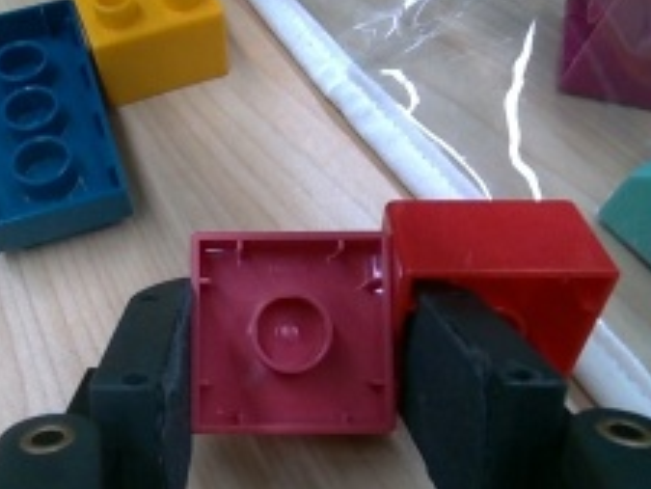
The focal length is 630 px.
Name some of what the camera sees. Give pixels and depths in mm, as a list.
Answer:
- blue brick (36, 120): 139 mm
- yellow brick (149, 13): 145 mm
- dark red brick (293, 331): 93 mm
- brighter red brick (501, 267): 89 mm

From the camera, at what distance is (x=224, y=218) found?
138 mm

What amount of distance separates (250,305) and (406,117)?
76 mm

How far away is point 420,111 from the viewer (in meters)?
0.16

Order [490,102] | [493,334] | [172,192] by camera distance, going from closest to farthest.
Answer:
1. [493,334]
2. [172,192]
3. [490,102]

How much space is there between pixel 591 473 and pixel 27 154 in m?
0.12

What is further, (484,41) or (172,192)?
(484,41)

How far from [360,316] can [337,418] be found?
0.051ft

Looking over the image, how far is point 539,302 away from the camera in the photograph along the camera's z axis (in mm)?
92

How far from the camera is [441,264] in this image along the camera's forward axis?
0.292ft

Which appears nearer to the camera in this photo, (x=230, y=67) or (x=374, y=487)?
(x=374, y=487)

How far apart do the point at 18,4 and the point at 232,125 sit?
0.08m

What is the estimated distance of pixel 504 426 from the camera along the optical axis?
7.0cm

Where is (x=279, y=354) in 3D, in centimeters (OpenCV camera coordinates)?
(-0.7, 1.6, 9.3)

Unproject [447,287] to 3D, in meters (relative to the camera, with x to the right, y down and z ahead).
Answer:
(0.016, 0.006, 0.090)

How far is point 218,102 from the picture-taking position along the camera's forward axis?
156 mm

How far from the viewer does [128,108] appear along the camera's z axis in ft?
0.50

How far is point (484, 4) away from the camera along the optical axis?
18.1 centimetres
